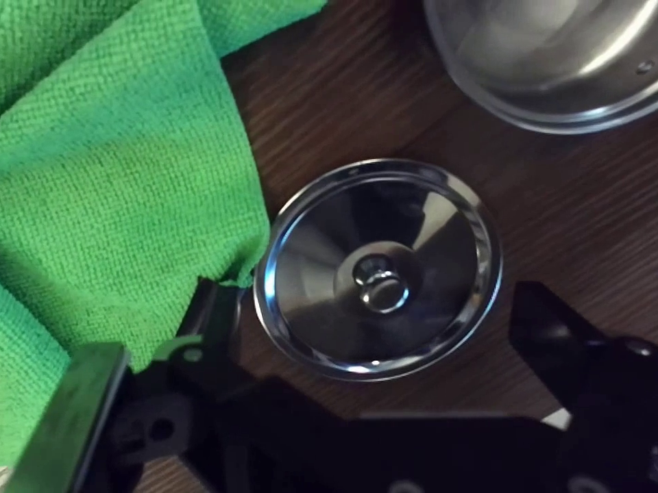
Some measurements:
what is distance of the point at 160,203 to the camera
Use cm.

~17.4 cm

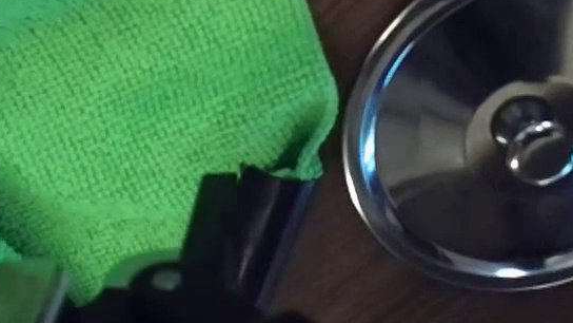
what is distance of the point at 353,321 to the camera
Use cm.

~23.4 cm

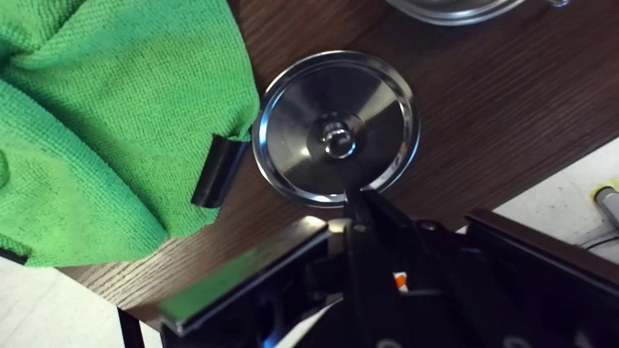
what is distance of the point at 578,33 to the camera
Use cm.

~19.1 cm

